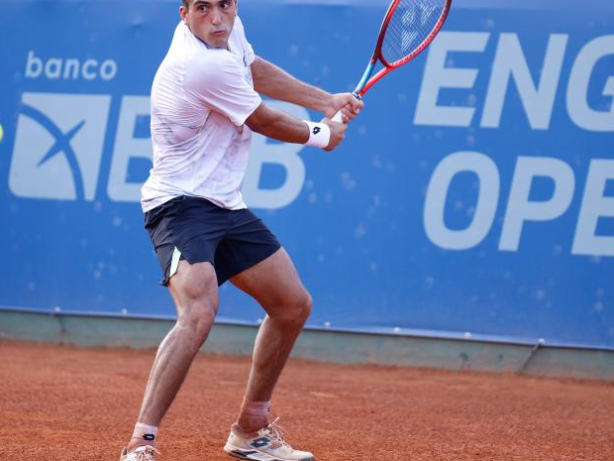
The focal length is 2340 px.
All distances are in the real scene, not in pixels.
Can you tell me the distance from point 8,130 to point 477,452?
18.9 ft

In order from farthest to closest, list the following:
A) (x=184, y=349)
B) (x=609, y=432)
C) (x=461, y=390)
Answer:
1. (x=461, y=390)
2. (x=609, y=432)
3. (x=184, y=349)

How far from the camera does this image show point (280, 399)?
1176 cm

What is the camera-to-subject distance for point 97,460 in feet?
29.4

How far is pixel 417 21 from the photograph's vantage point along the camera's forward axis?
10.6 metres

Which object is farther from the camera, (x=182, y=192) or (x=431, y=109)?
(x=431, y=109)

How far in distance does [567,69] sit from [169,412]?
3295 mm

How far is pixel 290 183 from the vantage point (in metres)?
13.7

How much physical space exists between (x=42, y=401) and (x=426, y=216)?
9.62ft

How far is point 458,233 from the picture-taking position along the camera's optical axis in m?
13.2

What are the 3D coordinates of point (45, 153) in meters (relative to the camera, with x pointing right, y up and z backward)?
(-1.62, 0.48, -14.41)

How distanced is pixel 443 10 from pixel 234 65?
254 centimetres

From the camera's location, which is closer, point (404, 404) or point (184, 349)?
point (184, 349)

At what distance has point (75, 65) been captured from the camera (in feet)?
47.1

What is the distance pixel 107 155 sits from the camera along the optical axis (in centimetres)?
1420

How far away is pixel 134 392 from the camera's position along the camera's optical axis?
11.9 m

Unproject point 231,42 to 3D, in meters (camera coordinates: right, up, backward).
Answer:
(-0.28, 0.71, -8.78)

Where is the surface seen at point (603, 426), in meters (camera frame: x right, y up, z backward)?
(1.36, -0.90, -10.77)

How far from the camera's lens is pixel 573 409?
11515 mm

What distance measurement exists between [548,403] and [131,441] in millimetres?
4031

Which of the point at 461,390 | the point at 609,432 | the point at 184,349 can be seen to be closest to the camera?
the point at 184,349

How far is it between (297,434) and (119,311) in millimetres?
4253
